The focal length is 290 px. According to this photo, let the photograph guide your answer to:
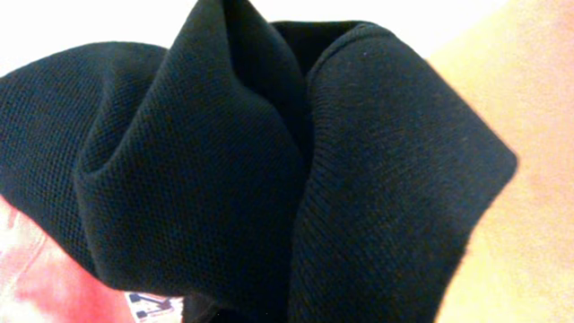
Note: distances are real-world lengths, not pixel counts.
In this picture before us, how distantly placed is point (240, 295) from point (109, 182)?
0.119 ft

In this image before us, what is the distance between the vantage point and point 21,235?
190 millimetres

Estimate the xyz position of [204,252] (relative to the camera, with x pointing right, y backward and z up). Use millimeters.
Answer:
(-17, -62, -20)

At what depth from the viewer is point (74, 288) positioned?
19.4 cm

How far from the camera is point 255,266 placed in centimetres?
6.4

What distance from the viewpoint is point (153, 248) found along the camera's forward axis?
0.206 ft

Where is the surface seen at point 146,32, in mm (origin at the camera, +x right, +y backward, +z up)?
(-134, -282, 124)

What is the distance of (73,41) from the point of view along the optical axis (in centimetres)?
27.4

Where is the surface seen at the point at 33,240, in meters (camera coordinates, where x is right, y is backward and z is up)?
(-0.166, -0.191, -0.054)

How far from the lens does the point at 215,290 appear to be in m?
0.06

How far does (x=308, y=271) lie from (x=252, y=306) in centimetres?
1.4

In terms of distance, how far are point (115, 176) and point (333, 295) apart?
0.05 m

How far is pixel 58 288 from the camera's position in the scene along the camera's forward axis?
0.19 metres

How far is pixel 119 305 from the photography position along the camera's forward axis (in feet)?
0.66

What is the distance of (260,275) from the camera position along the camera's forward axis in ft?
0.21

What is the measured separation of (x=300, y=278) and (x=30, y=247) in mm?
218
